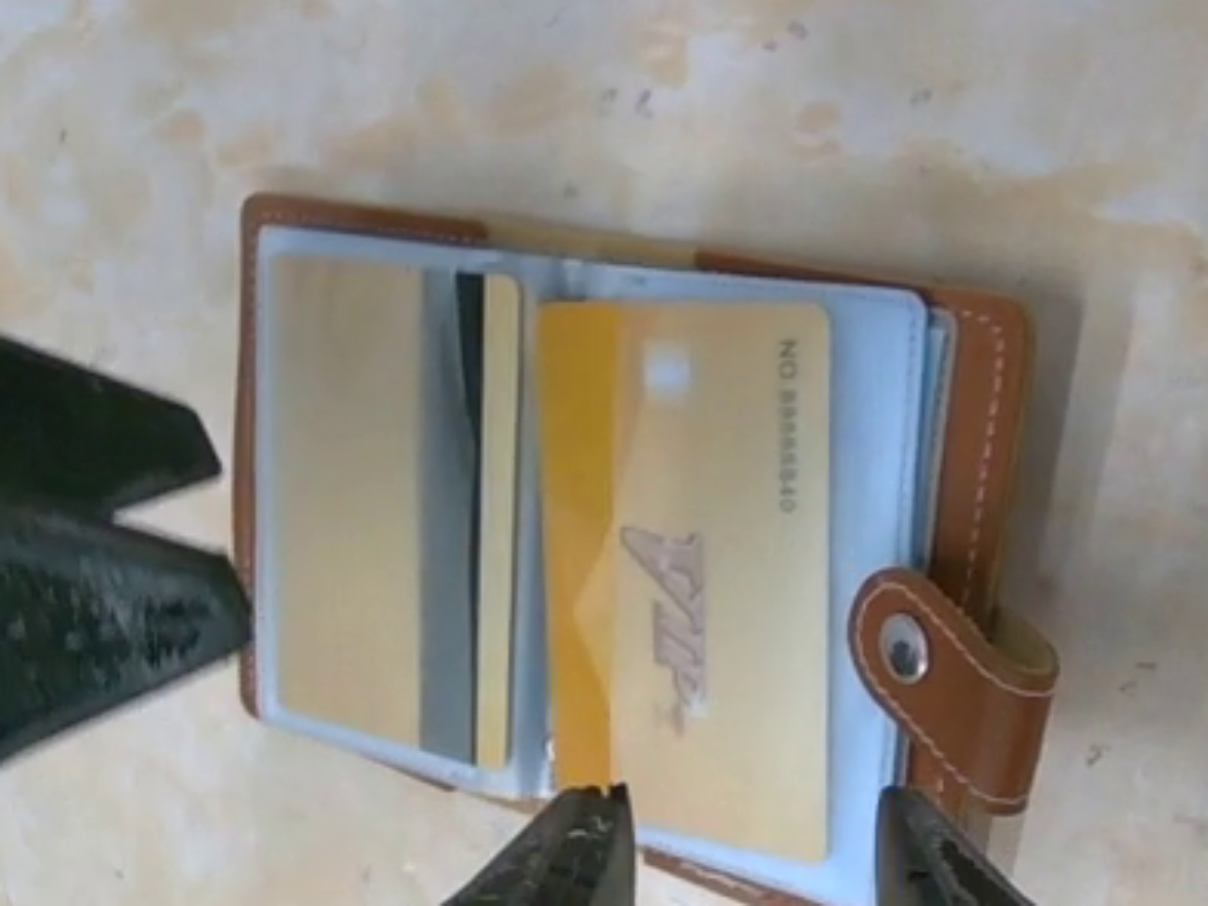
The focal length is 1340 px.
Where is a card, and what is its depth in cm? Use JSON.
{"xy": [685, 386], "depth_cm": 20.2}
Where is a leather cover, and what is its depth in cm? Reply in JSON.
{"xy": [975, 710], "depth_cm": 17.8}
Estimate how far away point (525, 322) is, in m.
0.215
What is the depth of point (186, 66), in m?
0.253
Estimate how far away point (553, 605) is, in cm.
22.4
